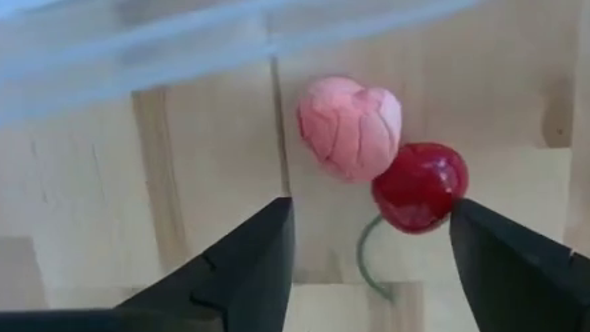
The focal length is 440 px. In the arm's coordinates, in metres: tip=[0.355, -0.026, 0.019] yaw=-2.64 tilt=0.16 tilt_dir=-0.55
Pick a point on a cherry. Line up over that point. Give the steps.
Cherry: at (421, 187)
Where the gripper would land: (384, 201)
Error right in the picture ≈ 0.010 m
Error up in the picture ≈ 0.005 m
Picture right, in the arm's axes = (cos(yaw), sin(yaw)) = (cos(-2.64), sin(-2.64)) = (-0.877, -0.481)
Picture up, in the arm's axes = (-sin(yaw), cos(yaw)) = (0.481, -0.877)
Move = error right × picture right + error up × picture up = 0.010 × (-0.877, -0.481) + 0.005 × (0.481, -0.877) = (-0.006, -0.009) m
Goal = tip + move = (0.355, -0.026) + (-0.006, -0.009) = (0.349, -0.035) m
Length of the move = √((-0.006)² + (-0.009)²) = 0.011 m
Lined up before moving (within 0.02 m)? 0.011 < 0.02, so yes
